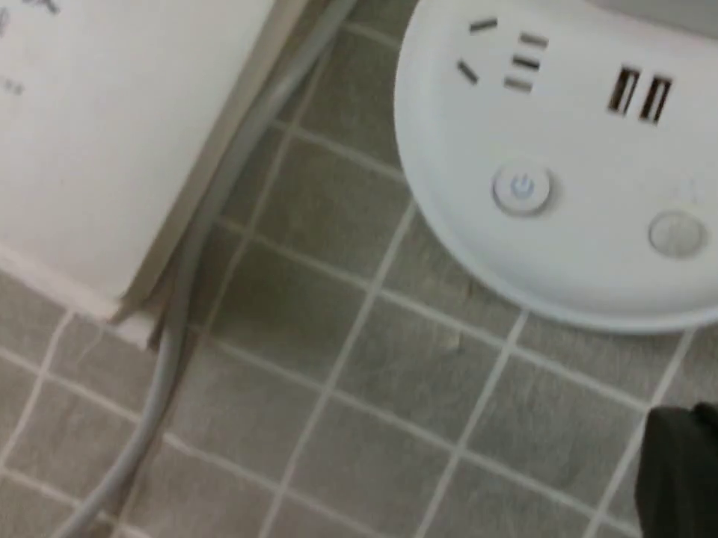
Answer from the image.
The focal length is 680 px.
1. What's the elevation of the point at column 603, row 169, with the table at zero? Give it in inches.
About 1.2 in
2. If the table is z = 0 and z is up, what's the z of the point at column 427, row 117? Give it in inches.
About 1.1 in
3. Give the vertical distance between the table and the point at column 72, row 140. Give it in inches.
About 1.4 in
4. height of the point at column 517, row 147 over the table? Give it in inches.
About 1.2 in
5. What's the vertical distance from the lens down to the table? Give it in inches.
About 8.6 in
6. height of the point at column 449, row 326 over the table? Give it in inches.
About 0.0 in
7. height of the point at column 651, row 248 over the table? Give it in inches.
About 1.2 in
